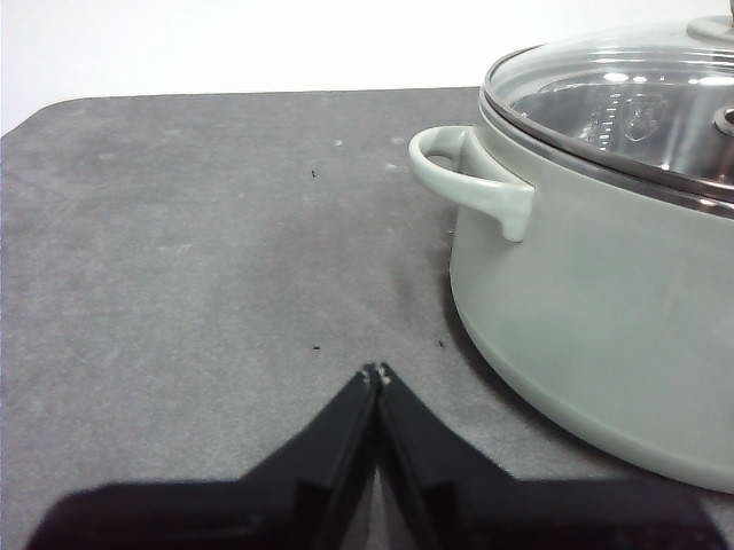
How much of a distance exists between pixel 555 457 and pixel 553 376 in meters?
0.044

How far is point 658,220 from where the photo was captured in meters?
0.168

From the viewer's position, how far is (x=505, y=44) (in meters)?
0.743

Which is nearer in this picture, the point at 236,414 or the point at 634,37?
the point at 236,414

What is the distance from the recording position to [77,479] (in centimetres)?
23.3

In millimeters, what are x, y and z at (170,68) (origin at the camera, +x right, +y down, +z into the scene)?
(-276, -280, 705)

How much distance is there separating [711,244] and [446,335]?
0.556ft

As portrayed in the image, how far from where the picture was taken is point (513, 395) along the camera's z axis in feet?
0.897

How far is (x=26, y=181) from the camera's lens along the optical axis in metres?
0.490

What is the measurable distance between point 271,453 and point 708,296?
19.0cm

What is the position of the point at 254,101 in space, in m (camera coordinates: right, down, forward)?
(-0.162, -0.232, 0.695)

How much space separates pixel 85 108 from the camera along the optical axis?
676 mm

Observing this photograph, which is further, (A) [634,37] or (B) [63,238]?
(B) [63,238]

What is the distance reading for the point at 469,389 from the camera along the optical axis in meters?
0.277

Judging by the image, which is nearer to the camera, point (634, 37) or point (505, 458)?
point (505, 458)

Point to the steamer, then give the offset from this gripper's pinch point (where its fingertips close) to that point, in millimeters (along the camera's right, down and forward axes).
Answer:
(596, 298), offset (83, -18, 62)

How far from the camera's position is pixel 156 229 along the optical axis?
41.5cm
